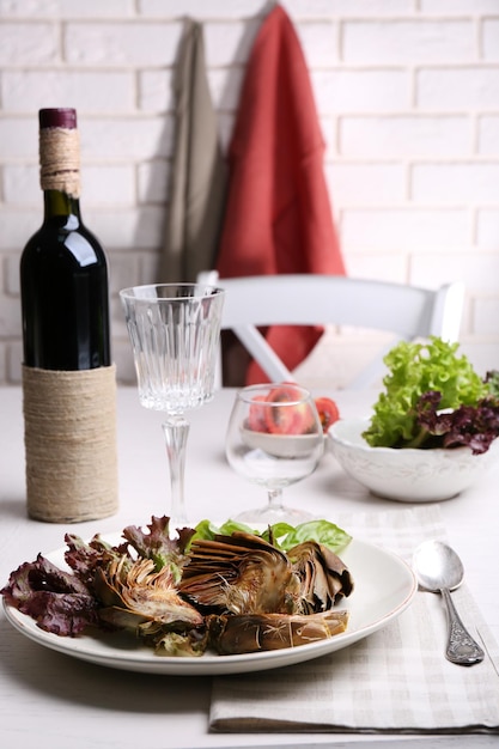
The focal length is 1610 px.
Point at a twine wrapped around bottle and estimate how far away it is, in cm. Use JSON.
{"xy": [71, 444], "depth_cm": 121.1}
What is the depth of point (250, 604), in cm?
96.2
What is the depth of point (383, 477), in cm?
124.7
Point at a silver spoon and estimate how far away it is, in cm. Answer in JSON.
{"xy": [442, 582], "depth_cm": 106.8}
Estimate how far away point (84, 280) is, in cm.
119.1
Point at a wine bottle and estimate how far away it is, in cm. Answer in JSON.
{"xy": [67, 346], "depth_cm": 120.3}
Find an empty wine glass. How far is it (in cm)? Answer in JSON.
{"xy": [175, 360], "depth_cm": 118.9}
